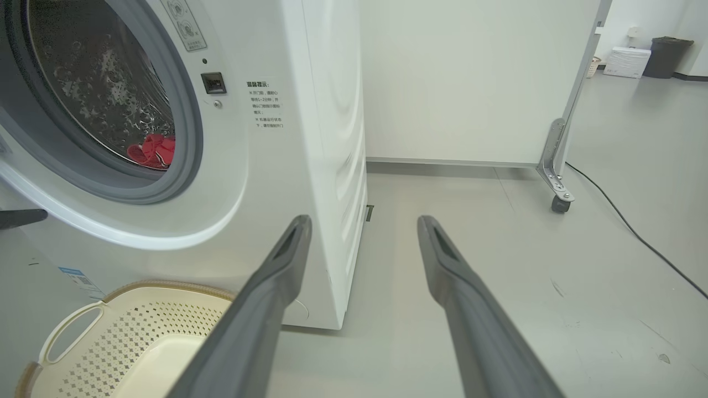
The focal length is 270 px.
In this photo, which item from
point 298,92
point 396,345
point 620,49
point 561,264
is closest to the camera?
point 298,92

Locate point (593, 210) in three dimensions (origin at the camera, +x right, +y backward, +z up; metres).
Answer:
(0.757, -0.824, 0.025)

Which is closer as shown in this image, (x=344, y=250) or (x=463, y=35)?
(x=344, y=250)

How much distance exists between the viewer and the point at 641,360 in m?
0.468

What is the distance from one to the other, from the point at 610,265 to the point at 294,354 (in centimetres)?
78.6

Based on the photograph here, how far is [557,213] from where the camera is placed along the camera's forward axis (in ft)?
2.697

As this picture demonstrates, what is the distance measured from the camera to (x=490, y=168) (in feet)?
3.510

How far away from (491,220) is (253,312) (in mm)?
874

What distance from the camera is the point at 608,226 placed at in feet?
2.491

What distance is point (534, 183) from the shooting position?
966 mm

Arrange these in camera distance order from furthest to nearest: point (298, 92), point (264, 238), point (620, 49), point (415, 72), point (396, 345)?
point (620, 49), point (415, 72), point (396, 345), point (264, 238), point (298, 92)

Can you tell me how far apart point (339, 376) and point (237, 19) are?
541mm

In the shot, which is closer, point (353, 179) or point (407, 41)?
point (353, 179)

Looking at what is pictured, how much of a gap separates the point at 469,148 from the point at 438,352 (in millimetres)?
679

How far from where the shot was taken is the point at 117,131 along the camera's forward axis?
481 millimetres

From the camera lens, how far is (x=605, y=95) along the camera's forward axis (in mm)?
1841

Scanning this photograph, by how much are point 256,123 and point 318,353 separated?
17.42 inches

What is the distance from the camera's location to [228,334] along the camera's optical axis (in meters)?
0.064

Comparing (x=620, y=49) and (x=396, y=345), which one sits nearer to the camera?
(x=396, y=345)

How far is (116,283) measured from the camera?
1.758 feet

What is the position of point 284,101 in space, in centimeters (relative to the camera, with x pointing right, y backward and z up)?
(-7.0, -27.5, 12.0)

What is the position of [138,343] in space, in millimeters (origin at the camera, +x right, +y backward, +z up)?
(-420, -514, -245)

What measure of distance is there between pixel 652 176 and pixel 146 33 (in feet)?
4.957
